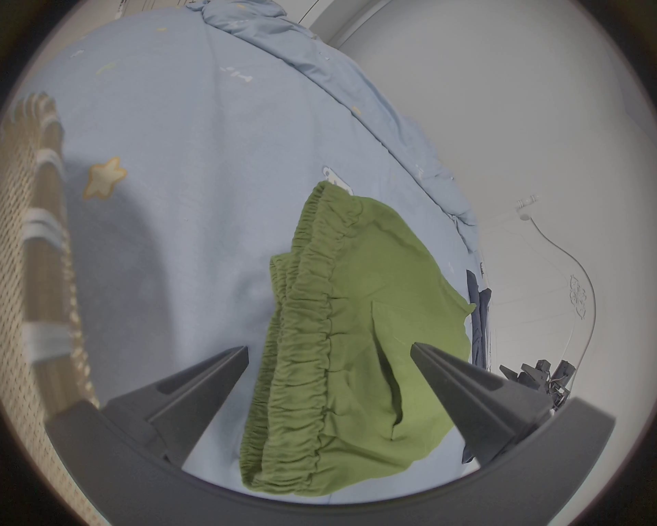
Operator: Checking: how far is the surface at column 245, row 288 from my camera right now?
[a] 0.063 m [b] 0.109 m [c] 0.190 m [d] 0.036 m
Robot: [b] 0.109 m
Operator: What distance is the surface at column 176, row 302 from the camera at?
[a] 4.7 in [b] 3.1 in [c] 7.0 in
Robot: [b] 3.1 in
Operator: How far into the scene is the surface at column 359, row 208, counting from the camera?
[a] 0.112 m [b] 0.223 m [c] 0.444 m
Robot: [a] 0.112 m
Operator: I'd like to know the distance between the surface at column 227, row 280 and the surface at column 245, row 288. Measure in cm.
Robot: 1.3 cm
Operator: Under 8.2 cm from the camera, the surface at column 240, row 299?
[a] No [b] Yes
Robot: [a] No
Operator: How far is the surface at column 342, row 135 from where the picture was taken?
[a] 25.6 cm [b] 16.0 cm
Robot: [a] 25.6 cm
